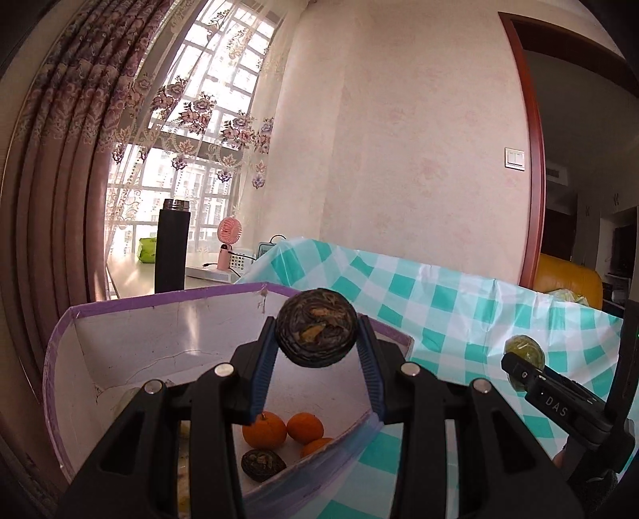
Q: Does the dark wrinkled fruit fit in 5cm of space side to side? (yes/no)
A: yes
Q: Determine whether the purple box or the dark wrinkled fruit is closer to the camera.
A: the dark wrinkled fruit
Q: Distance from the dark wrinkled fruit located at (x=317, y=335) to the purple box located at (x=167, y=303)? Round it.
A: 25cm
